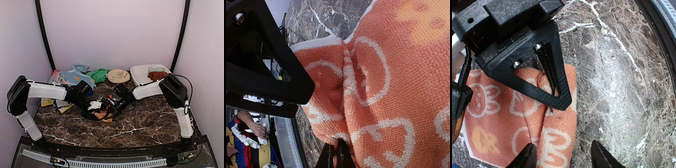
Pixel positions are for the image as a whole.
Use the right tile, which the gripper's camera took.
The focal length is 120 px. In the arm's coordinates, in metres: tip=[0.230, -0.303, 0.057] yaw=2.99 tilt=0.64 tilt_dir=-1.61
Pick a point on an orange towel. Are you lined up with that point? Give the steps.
Orange towel: pixel (504, 119)
Where the gripper would land if lowered straight down: (564, 145)
Gap right in the image ≈ -0.071 m
Gap up in the image ≈ 0.022 m
Image right, in the arm's axes = (cos(yaw), sin(yaw)) = (cos(2.99), sin(2.99)) = (-0.989, 0.151)
Image up, in the arm's axes = (-sin(yaw), cos(yaw)) = (-0.151, -0.989)
Move = gap right × image right + gap up × image up = -0.071 × (-0.989, 0.151) + 0.022 × (-0.151, -0.989) = (0.067, -0.032) m
Goal = tip + move = (0.230, -0.303) + (0.067, -0.032) = (0.297, -0.335) m
Distance to move = √(0.067² + (-0.032)²) = 0.074 m
Lined up (within 0.02 m)? 0.074 ≥ 0.02, so no
